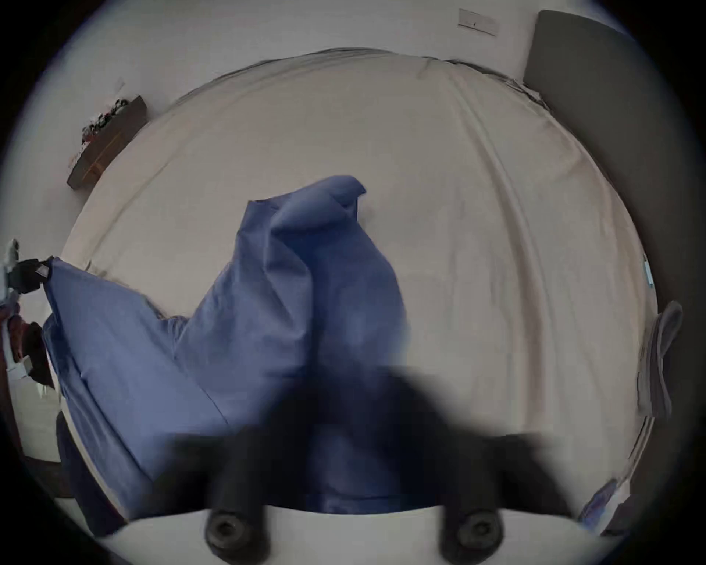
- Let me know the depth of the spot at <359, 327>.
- 11.2 cm
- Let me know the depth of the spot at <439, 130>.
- 19.5 cm
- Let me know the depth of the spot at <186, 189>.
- 18.3 cm
